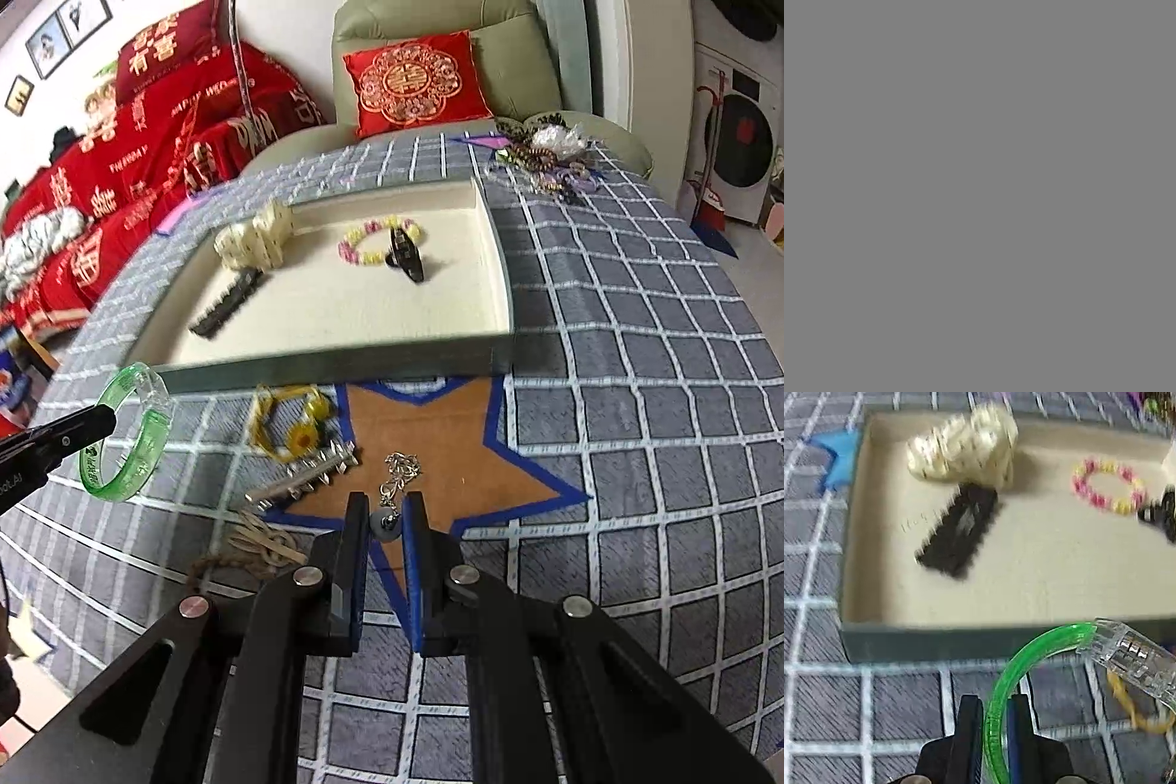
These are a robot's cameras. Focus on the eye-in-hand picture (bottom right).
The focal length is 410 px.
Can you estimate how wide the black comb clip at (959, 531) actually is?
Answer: 3.1 cm.
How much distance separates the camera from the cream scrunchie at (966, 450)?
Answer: 24.7 cm.
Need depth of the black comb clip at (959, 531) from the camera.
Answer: 24.8 cm.
